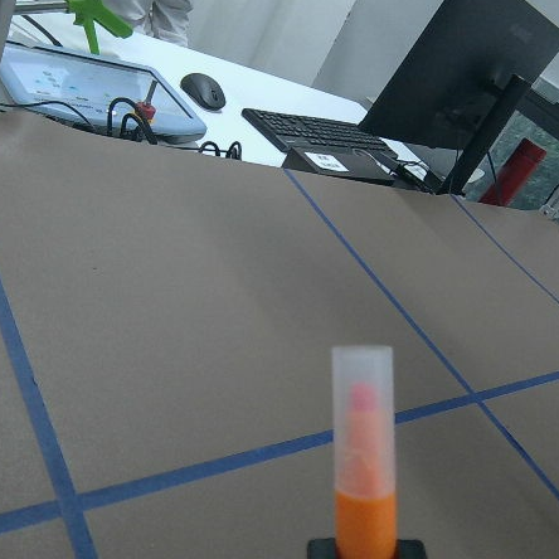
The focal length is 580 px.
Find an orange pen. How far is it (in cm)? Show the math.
Pixel: (363, 369)
Edges: (335, 453), (393, 452)
Size in pixels = sqrt((393 - 335)^2 + (453 - 452)^2) = 58 px
True size ≈ 1.5 cm
Distance from the camera = focal length * true size / size in pixels = 580 * 1.5 / 58 = 15.0 cm
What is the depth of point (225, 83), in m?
1.296
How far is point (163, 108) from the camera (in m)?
0.943
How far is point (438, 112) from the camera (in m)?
1.118
